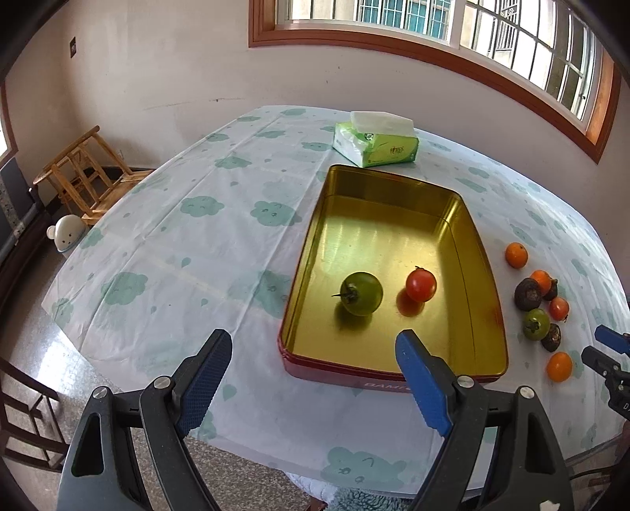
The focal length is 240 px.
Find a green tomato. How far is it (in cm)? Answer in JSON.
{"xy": [361, 293], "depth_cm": 18.8}
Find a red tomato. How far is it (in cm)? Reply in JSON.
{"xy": [420, 284], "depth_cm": 20.3}
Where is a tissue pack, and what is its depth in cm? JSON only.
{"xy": [376, 146], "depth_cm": 34.9}
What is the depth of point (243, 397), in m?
0.160
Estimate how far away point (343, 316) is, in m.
0.208
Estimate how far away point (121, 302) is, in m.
0.199
